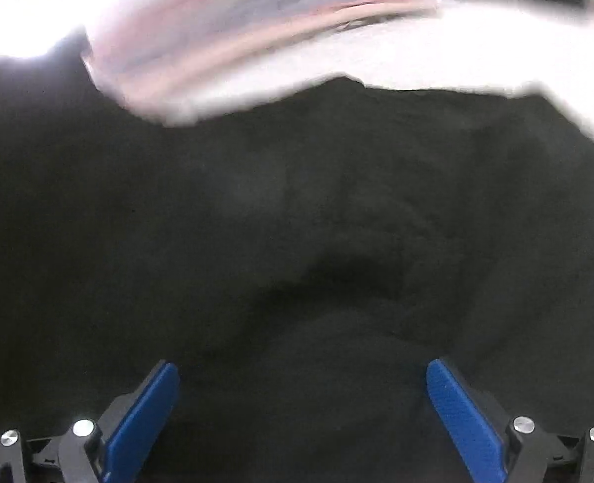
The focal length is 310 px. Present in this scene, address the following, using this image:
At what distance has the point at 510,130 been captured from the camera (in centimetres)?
17.2

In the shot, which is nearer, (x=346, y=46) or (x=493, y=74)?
(x=493, y=74)

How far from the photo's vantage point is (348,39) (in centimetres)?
49.2

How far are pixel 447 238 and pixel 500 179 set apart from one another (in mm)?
60

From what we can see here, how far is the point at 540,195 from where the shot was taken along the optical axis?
13.7 centimetres

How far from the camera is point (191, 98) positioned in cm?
54.6

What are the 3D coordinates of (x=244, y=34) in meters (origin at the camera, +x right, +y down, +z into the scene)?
(-0.121, -0.484, 0.583)

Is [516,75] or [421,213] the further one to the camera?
[516,75]

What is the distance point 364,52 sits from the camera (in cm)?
41.7

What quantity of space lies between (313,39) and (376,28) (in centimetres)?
13.8

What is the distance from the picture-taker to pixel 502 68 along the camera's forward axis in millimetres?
285

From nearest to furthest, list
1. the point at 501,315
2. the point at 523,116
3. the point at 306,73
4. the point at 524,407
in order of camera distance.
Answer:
the point at 524,407 → the point at 501,315 → the point at 523,116 → the point at 306,73

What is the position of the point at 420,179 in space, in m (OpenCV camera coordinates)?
(0.075, -0.040, 0.175)

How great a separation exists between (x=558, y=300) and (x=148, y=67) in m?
0.829

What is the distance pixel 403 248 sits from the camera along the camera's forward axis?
5.82 inches

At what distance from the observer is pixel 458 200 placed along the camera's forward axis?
158mm

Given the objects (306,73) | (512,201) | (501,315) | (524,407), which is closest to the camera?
(524,407)

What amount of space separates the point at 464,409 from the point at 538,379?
0.045 metres

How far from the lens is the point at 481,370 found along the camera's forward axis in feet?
0.332

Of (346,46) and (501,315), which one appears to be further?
(346,46)

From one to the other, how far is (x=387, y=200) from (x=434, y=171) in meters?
0.040

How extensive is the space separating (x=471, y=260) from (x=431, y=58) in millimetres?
353

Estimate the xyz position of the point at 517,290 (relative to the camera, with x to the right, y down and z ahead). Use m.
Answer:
(0.101, 0.019, 0.111)
